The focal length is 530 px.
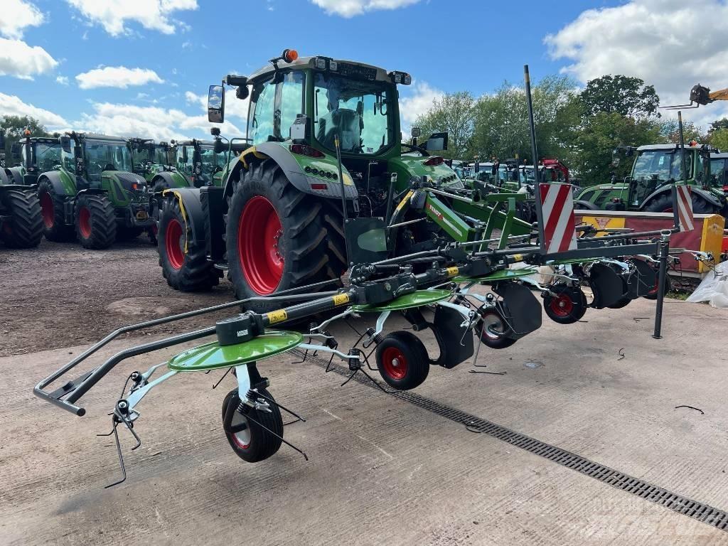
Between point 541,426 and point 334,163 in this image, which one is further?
point 334,163

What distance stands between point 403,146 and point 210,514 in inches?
172

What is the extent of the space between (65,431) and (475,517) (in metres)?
2.08

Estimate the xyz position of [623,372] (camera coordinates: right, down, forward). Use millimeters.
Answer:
(1772, 678, 3631)

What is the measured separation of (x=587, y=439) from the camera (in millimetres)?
2672

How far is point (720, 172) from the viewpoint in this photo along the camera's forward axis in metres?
12.7

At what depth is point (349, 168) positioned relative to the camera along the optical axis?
535cm

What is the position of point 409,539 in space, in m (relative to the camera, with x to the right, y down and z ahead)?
(0.16, 0.97, 1.93)

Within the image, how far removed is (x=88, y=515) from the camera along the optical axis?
2.06 metres

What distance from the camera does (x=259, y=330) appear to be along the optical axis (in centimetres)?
232

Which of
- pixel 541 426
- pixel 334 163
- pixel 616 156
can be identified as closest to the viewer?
pixel 541 426

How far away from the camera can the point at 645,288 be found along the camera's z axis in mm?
4543

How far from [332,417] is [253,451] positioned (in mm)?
826

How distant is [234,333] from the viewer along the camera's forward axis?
2234mm

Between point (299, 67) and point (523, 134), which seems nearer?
point (299, 67)

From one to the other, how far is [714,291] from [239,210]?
5043 millimetres

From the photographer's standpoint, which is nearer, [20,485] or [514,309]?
[20,485]

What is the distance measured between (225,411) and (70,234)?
35.7 ft

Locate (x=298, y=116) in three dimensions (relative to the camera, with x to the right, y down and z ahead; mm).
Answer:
(-577, -1390, 4707)

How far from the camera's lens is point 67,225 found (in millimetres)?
10922

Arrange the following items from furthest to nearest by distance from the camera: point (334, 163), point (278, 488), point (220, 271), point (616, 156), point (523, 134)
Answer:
point (523, 134) > point (616, 156) > point (220, 271) > point (334, 163) > point (278, 488)

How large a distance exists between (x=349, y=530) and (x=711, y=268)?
575 cm

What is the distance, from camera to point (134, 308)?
17.8ft
